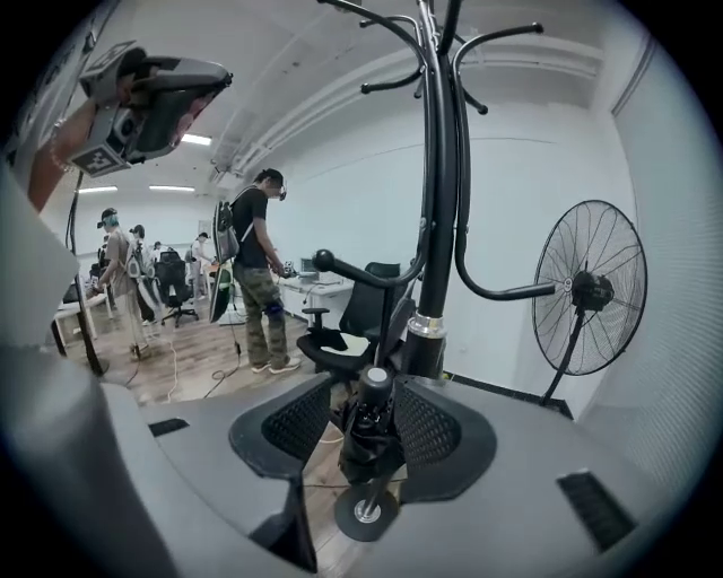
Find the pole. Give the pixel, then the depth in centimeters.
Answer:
[440, 227], 17.1 centimeters

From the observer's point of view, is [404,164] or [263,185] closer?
[263,185]

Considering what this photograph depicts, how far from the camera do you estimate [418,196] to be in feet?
4.36

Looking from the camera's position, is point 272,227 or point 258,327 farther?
point 272,227

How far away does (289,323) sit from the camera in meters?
2.45

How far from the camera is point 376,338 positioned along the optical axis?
3.062ft

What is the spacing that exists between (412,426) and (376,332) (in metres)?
0.89

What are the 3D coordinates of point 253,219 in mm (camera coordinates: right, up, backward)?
(-737, 486, -994)

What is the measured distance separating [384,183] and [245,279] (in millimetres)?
1493

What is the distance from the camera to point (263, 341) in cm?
136.7

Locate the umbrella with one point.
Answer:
(367, 436)

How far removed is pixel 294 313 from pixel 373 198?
2070mm

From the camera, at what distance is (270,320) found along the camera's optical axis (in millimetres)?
1232

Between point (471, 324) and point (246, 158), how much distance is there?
3.92 meters

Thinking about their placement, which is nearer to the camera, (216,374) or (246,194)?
(246,194)

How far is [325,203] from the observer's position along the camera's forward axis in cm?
194.8

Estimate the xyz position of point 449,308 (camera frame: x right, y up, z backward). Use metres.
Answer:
(0.728, -0.152, -1.310)

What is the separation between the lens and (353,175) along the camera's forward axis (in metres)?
1.68

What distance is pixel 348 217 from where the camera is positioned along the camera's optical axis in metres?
1.78
